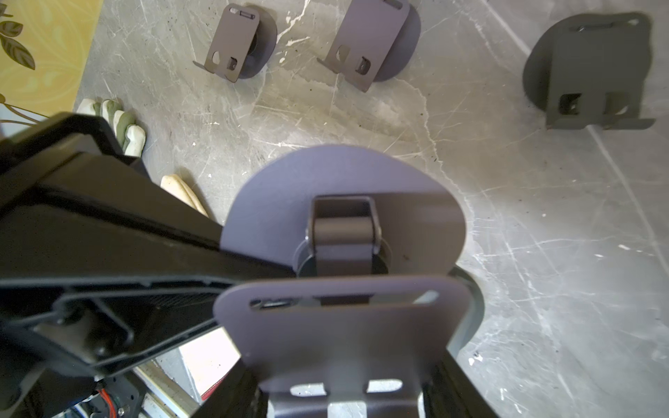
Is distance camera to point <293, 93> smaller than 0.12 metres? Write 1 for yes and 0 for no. 0
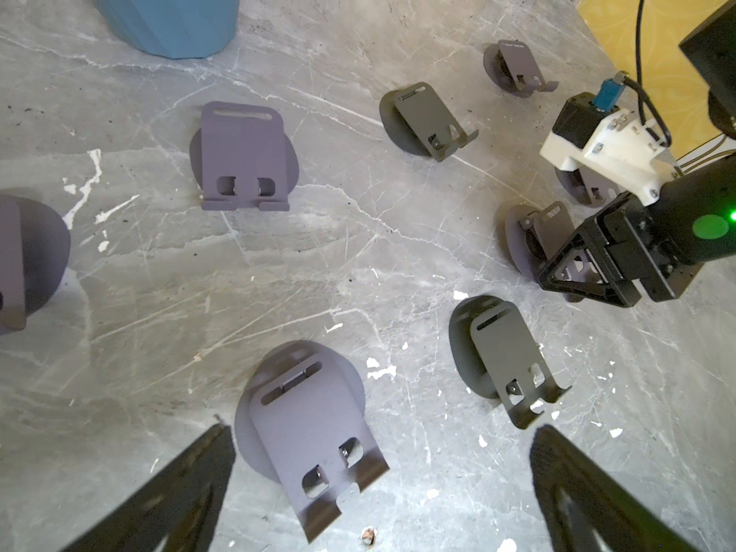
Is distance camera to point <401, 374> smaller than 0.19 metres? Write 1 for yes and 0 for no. 0
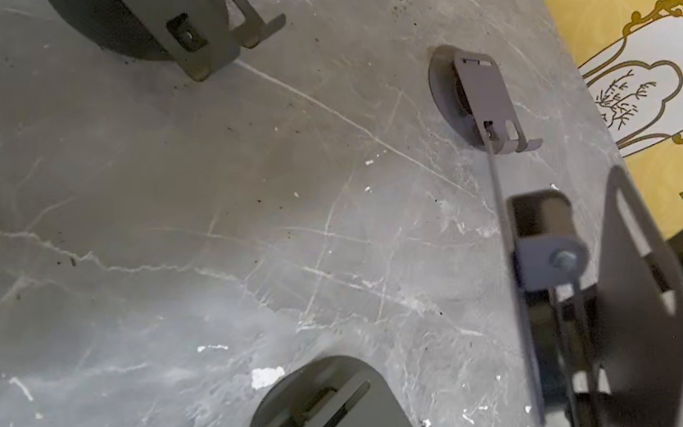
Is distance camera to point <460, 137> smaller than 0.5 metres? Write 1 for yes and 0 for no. 1
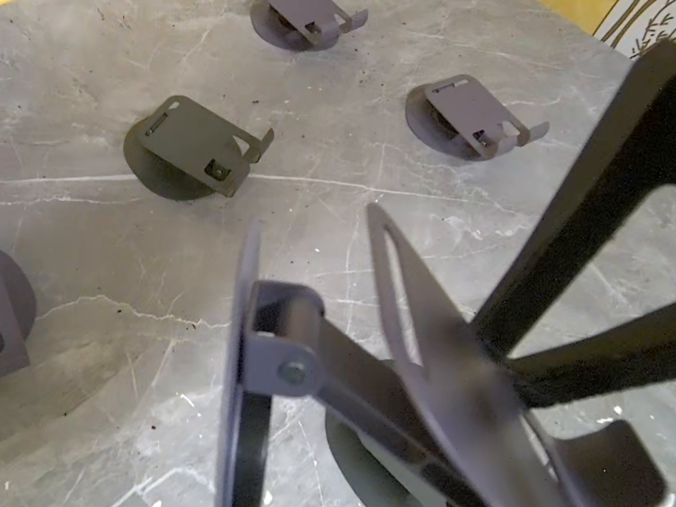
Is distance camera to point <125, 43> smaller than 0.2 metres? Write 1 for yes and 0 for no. 0
